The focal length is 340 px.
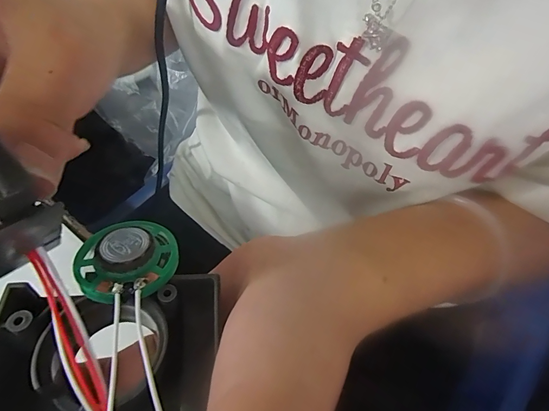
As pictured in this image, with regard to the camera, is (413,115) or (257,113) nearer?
(413,115)

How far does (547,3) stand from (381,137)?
8.0 centimetres

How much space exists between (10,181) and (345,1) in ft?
0.48

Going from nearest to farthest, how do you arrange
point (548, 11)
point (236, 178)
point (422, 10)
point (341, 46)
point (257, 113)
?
point (548, 11) → point (422, 10) → point (341, 46) → point (257, 113) → point (236, 178)

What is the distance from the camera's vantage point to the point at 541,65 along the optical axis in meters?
0.12

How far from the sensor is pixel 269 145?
0.23 m

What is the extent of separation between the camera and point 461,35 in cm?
12.9

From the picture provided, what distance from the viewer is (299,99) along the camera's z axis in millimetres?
174

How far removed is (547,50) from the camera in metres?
0.12

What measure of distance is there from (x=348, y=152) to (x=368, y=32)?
2.49 inches

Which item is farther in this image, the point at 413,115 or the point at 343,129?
the point at 343,129

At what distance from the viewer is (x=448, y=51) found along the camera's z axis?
135 mm

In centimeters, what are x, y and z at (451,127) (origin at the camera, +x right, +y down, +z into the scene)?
(7.9, -3.5, 14.5)

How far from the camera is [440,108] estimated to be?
0.14 m

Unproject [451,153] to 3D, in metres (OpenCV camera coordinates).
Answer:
(0.083, -0.025, 0.153)

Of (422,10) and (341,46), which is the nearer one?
(422,10)

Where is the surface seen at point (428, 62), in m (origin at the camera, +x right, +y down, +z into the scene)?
(0.068, -0.063, 0.142)

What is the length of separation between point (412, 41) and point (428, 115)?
3.3cm

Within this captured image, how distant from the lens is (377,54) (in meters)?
0.15

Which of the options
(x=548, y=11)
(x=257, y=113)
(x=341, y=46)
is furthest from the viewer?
(x=257, y=113)

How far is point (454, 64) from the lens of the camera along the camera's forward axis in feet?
0.44

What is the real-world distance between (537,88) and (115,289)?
160 mm
